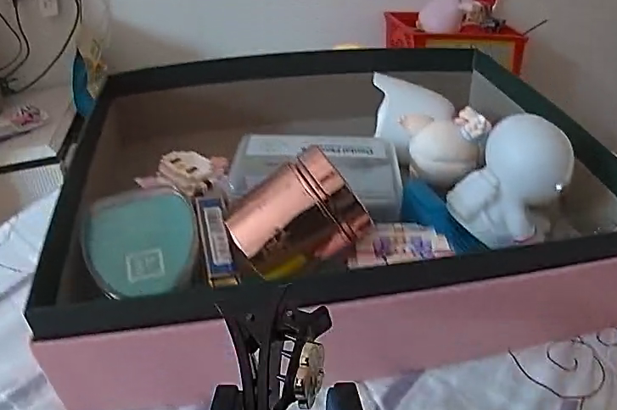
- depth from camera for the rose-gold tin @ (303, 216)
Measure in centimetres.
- about 21.6 centimetres
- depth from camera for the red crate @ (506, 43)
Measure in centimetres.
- about 114.9 centimetres
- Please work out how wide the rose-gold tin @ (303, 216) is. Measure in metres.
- about 0.052 metres
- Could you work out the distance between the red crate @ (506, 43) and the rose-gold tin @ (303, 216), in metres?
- about 1.219 metres
